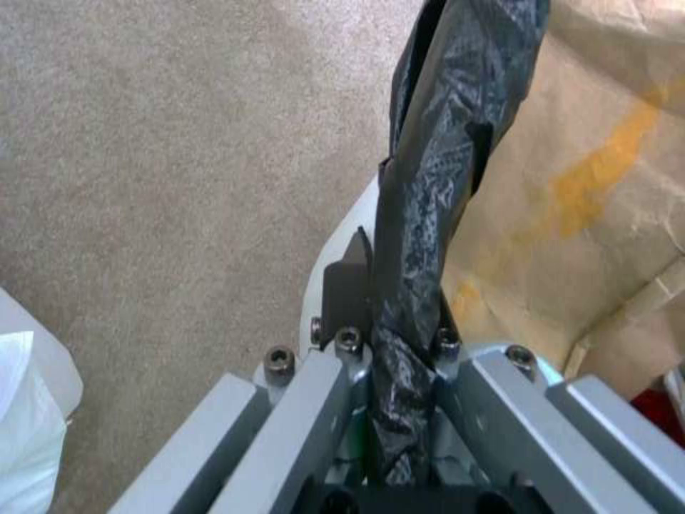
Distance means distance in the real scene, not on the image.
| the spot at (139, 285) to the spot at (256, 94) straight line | 226 mm |
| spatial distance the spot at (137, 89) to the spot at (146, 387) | 246 mm |
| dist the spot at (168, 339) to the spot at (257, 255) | 115 mm |
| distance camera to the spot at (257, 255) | 407 mm |
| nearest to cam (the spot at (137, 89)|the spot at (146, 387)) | The spot at (146, 387) |
